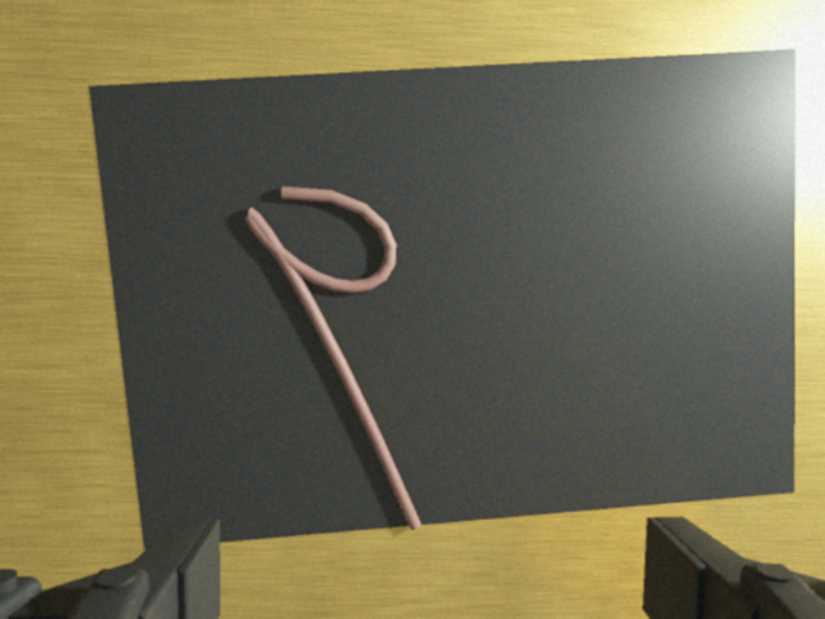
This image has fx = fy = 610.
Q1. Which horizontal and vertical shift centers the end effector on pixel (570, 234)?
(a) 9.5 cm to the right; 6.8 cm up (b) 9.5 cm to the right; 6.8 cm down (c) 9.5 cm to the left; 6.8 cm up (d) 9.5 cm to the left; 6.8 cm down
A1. a

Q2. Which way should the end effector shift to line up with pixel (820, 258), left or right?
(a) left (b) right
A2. b

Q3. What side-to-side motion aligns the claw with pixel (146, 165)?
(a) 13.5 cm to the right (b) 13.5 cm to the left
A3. b

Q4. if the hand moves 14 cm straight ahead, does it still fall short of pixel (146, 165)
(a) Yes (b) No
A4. a

